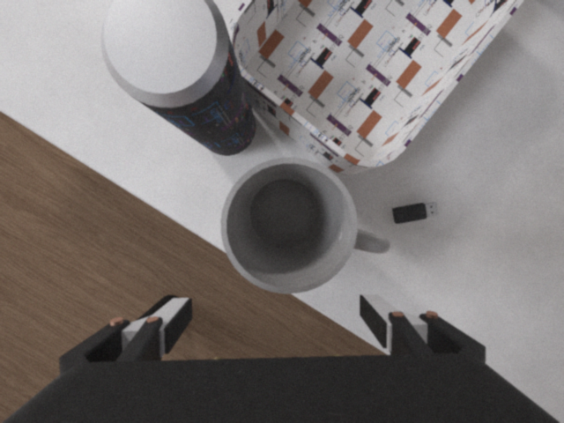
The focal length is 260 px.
Out of the can near column 181, row 69 and the plug near column 414, row 212, the one further from the camera is the plug.
The distance between the lens and the mug near column 292, row 226 is 9.4 inches.
The bin near column 358, row 68 has a depth from the camera of 9.1 inches.
Between point column 189, row 260 and point column 532, row 380, the object deeper in the scene is point column 189, row 260.
Point column 197, row 190 is at a depth of 9.4 inches.
The extra depth of point column 13, row 390 over point column 237, row 21 is 28.4 inches.
Checking point column 57, row 281 against point column 211, row 209, the farther from the camera turns out to be point column 57, row 281.
